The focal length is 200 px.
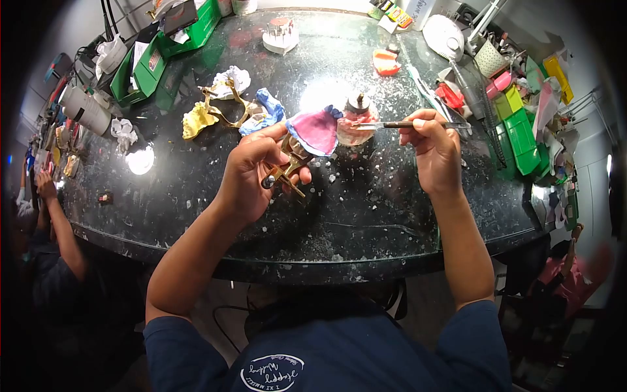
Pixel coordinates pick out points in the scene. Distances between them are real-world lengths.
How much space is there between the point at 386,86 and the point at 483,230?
0.339 m

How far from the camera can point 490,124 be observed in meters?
0.345

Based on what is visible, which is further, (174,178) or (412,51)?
(412,51)

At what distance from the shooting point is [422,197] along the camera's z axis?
0.958ft

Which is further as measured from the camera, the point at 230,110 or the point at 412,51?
the point at 412,51

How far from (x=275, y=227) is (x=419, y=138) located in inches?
9.49

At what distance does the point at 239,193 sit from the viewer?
17.4 cm

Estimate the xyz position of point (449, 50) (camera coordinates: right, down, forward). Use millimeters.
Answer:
(338, -366, 340)

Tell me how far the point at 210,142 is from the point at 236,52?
212 mm

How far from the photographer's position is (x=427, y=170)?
244 mm

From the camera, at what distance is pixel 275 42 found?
294 mm

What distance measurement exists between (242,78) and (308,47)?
0.158m

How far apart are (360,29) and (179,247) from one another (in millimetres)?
547

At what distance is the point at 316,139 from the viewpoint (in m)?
0.227

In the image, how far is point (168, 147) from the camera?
0.891ft

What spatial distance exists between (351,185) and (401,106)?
0.180 m

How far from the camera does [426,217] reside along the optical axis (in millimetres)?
288

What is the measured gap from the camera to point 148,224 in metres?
0.246

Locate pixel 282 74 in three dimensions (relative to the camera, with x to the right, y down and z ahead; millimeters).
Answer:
(-65, -210, 311)

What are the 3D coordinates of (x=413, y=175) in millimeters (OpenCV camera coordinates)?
(152, -26, 298)
